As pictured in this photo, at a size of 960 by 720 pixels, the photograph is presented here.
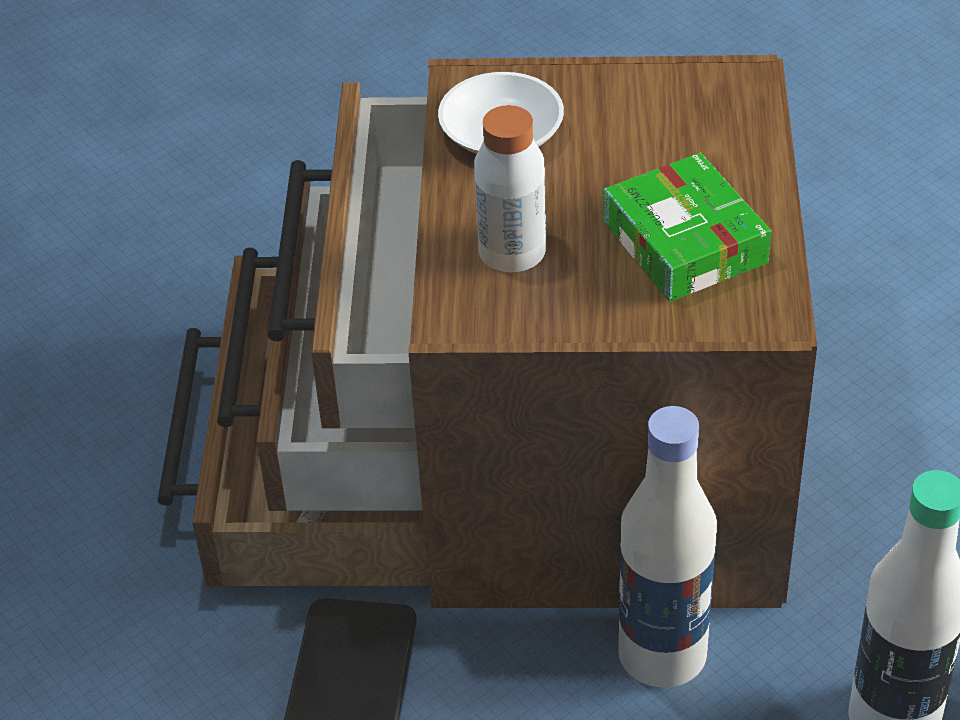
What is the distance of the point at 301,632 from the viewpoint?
1.405 m

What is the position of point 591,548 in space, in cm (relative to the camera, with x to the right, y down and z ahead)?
(7.4, 12.6, 136.3)

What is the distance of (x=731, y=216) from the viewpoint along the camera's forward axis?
126.0cm

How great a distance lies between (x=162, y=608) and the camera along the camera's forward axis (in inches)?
56.06

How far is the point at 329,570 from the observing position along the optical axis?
4.625ft

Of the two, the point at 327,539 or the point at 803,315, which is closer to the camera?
the point at 803,315

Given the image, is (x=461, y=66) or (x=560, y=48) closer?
(x=461, y=66)

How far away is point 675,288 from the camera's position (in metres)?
1.244

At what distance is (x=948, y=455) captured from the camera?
1493 mm

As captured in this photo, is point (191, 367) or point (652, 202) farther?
point (191, 367)

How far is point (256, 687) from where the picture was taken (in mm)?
1376

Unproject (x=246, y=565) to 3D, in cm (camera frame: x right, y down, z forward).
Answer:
(-16.1, 14.2, 140.8)

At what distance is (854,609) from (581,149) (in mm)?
368

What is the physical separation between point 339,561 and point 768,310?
35.8 centimetres

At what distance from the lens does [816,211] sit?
167.8cm

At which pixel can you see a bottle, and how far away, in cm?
(913, 612), 121.8 cm

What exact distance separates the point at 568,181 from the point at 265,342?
345 millimetres

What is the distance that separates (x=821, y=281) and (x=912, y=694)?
44.3cm
